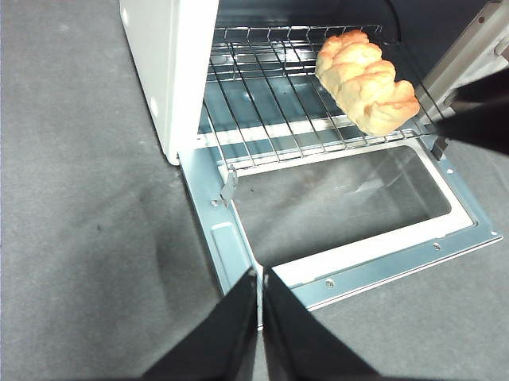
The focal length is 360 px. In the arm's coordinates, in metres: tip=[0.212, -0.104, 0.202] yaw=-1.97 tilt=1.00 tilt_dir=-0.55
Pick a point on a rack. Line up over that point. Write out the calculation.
Rack: pixel (269, 113)
Spot straight below the gripper: (206, 364)
Gap right in the image ≈ 0.047 m
Gap up in the image ≈ 0.263 m
Image right, in the arm's axes = (cos(yaw), sin(yaw)) = (cos(-1.97), sin(-1.97)) = (-0.389, -0.921)
Image up, in the arm's axes = (-sin(yaw), cos(yaw)) = (0.921, -0.389)
Move = gap right × image right + gap up × image up = 0.047 × (-0.389, -0.921) + 0.263 × (0.921, -0.389) = (0.224, -0.146) m
Goal = tip + move = (0.212, -0.104) + (0.224, -0.146) = (0.436, -0.250) m
Length of the move = √(0.224² + (-0.146)²) = 0.267 m
Lined up to begin with (within 0.02 m)? 0.267 ≥ 0.02, so no
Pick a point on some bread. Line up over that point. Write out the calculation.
Bread: pixel (352, 71)
Spot straight below the gripper: (206, 364)
Gap right in the image ≈ 0.110 m
Gap up in the image ≈ 0.246 m
Image right, in the arm's axes = (cos(yaw), sin(yaw)) = (cos(-1.97), sin(-1.97)) = (-0.389, -0.921)
Image up, in the arm's axes = (-sin(yaw), cos(yaw)) = (0.921, -0.389)
Move = gap right × image right + gap up × image up = 0.110 × (-0.389, -0.921) + 0.246 × (0.921, -0.389) = (0.184, -0.197) m
Goal = tip + move = (0.212, -0.104) + (0.184, -0.197) = (0.396, -0.301) m
Length of the move = √(0.184² + (-0.197)²) = 0.270 m
Lined up to begin with (within 0.02 m)? 0.270 ≥ 0.02, so no
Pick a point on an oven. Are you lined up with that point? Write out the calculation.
Oven: pixel (348, 210)
Spot straight below the gripper: (206, 364)
Gap right in the image ≈ 0.139 m
Gap up in the image ≈ 0.156 m
Image right, in the arm's axes = (cos(yaw), sin(yaw)) = (cos(-1.97), sin(-1.97)) = (-0.389, -0.921)
Image up, in the arm's axes = (-sin(yaw), cos(yaw)) = (0.921, -0.389)
Move = gap right × image right + gap up × image up = 0.139 × (-0.389, -0.921) + 0.156 × (0.921, -0.389) = (0.090, -0.189) m
Goal = tip + move = (0.212, -0.104) + (0.090, -0.189) = (0.302, -0.293) m
Length of the move = √(0.090² + (-0.189)²) = 0.209 m
Lined up (within 0.02 m)? 0.209 ≥ 0.02, so no
